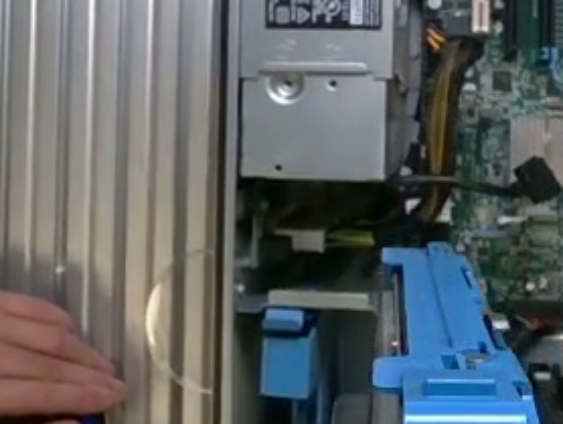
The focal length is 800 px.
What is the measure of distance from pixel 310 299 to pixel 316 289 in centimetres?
2.2

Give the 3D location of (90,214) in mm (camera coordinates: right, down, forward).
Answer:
(-126, 0, 554)

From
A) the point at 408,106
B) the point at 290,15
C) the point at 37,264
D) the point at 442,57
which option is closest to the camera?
the point at 290,15

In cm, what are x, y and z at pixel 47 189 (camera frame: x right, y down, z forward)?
(-15.5, -1.6, 55.8)

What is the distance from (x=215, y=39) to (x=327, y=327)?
22.3 centimetres

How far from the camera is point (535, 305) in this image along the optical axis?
476 mm

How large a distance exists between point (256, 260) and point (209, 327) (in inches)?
7.04

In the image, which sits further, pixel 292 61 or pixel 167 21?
pixel 167 21

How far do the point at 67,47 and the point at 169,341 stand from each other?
207 mm

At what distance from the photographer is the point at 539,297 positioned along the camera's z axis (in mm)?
476

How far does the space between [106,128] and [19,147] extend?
0.06 meters

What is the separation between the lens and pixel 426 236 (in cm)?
44.0

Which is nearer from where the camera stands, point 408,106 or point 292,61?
point 292,61

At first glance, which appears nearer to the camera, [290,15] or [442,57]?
[290,15]

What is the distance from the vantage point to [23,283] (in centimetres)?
56.6

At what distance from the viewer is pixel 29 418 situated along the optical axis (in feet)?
1.70

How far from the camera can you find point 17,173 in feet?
1.84

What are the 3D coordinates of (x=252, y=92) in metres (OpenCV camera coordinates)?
(-0.012, -0.052, 0.349)

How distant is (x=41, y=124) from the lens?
0.56 m

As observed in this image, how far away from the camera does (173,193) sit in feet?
1.77

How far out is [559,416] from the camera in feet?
1.34

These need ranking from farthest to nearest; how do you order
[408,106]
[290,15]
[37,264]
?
1. [37,264]
2. [408,106]
3. [290,15]

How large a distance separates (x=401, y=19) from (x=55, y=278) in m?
0.32
